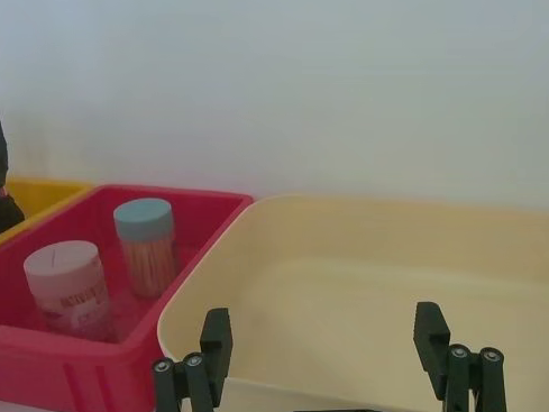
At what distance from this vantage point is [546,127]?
0.35 meters

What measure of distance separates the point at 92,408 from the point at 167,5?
350mm

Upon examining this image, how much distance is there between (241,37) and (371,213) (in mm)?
205

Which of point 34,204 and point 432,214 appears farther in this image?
point 34,204

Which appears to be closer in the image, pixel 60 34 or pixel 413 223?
pixel 413 223

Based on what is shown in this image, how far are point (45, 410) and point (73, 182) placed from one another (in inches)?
10.99

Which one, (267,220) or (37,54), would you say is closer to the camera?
(267,220)

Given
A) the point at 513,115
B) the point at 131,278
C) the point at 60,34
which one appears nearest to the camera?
the point at 513,115

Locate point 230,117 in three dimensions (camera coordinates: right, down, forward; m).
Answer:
(-0.044, -0.090, 0.455)

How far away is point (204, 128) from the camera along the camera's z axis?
0.47 meters

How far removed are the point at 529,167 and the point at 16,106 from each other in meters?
0.56

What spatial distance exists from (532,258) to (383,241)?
13.6 centimetres

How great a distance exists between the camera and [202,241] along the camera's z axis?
487 millimetres

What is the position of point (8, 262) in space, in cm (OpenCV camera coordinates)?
(-21.9, 4.7, 37.6)

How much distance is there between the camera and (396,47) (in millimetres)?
371

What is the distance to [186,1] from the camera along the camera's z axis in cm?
41.9

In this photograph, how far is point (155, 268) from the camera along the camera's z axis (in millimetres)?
401

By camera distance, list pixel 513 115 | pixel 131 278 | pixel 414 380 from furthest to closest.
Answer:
1. pixel 131 278
2. pixel 513 115
3. pixel 414 380

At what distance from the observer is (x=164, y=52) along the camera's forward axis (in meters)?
0.45

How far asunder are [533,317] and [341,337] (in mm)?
161

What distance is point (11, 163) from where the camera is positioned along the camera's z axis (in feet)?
1.95

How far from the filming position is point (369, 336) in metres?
0.35

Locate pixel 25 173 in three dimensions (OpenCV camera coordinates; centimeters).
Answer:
(-32.3, -4.2, 59.4)
